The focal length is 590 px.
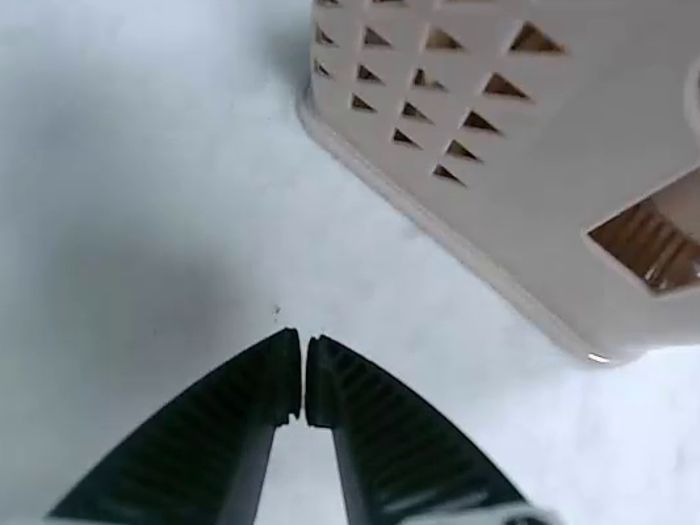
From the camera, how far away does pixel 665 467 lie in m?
0.19

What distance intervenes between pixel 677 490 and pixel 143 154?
0.20 meters

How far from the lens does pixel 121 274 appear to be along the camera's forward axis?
0.19 meters

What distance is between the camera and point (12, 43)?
0.20m

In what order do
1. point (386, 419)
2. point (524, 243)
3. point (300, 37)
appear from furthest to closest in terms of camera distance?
point (300, 37) > point (524, 243) > point (386, 419)

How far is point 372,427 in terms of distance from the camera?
105mm

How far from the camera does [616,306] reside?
0.538 ft

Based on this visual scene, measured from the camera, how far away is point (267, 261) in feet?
0.63

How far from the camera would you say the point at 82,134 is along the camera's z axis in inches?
7.71

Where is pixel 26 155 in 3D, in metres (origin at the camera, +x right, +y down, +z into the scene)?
(-0.106, -0.035, 0.193)

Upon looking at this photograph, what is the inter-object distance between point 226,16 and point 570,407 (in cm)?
17.4

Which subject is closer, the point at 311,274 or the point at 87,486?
the point at 87,486

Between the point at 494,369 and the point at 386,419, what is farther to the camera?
the point at 494,369

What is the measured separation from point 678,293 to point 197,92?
0.509 ft

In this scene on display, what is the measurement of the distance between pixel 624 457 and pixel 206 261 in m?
0.14

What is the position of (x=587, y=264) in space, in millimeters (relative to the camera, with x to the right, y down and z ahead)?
(61, 1, 158)

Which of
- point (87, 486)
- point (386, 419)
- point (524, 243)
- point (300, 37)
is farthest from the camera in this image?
point (300, 37)

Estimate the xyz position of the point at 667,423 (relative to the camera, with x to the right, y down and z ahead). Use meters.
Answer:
(0.099, 0.050, 0.191)

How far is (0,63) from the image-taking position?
7.86 inches

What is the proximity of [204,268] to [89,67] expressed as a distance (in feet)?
0.27

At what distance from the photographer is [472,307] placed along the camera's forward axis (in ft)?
0.63

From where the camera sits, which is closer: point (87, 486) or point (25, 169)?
point (87, 486)

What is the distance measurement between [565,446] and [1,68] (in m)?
0.22
